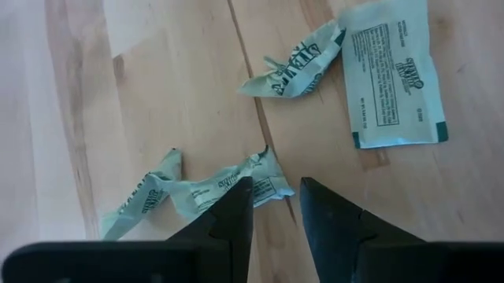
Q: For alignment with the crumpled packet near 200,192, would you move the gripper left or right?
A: For the crumpled packet near 200,192, it's left.
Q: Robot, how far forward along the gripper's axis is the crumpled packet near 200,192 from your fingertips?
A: Close to 0.3 in.
